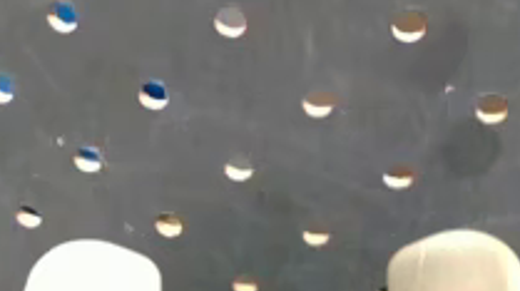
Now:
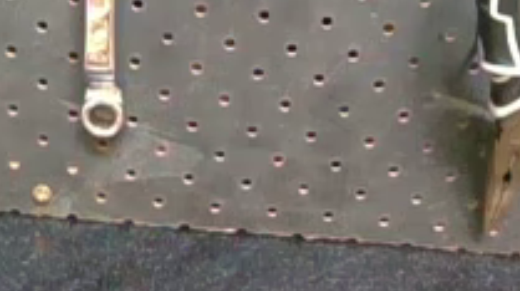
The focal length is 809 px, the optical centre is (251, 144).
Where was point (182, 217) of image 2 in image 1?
out of view
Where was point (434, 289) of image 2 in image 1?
out of view
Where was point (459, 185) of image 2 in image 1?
out of view
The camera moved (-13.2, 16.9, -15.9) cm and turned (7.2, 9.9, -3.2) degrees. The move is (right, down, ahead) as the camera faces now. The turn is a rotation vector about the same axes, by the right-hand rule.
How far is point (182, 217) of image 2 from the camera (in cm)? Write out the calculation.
Same point in image 1: out of view, so can't triangulate
Depth ≈ 37.6 cm
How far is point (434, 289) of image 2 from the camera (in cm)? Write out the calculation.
Same point in image 1: out of view, so can't triangulate
Depth ≈ 35.7 cm
